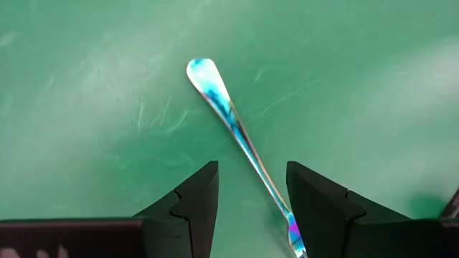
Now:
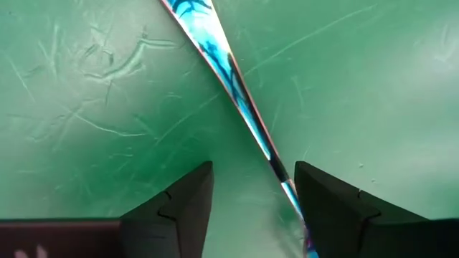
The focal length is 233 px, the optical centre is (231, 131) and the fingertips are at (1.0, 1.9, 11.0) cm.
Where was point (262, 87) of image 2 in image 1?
[255, 131]
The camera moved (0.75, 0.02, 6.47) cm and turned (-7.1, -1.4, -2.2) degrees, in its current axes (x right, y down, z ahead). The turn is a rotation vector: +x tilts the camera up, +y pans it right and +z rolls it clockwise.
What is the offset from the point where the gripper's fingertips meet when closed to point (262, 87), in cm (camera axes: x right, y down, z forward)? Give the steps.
Match in image 1: (255, 131)
Lens distortion: small
Corrected for the turn = (255, 131) rotated by (7.1, 1.4, 2.2) degrees = (262, 103)
Shift in y = 103 − 87 = 16 px
Pixels from centre = 103 − 131 = -28 px
Depth = (focal length × move down − pixels from centre × move ahead) ÷ shift = (233 × 0.02 − (-28) × 6.47) ÷ 16 = (4.66 − (-181.16)) ÷ 16 = 185.82 ÷ 16 = 11.6 cm
Right of the camera = (x − centre x) × depth ÷ focal length = (262 − 231) × 11.6 ÷ 233 = 1.5 cm
Down from the camera = (y − centre y) × depth ÷ focal length = (87 − 131) × 11.6 ÷ 233 = -2.2 cm
From the fingertips = (right, down, depth) − fingertips = (1.5, -2.2, 11.6) − (1.0, 1.9, 11.0) = (0.5, -4.1, 0.6) cm
Would closing now pinch that exact spot? no
